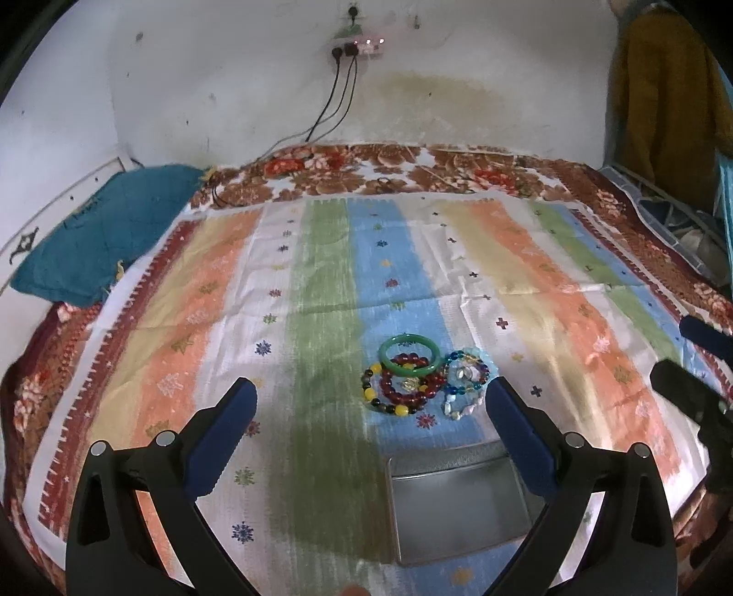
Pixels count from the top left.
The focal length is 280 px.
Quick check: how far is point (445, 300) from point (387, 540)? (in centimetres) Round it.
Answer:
33 centimetres
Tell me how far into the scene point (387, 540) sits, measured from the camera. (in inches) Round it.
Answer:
7 inches
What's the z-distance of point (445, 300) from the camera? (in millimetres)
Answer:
413 millimetres
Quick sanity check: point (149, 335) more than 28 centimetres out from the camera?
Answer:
Yes
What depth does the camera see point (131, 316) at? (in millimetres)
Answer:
387 millimetres
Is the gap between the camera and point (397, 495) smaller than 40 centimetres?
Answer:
Yes
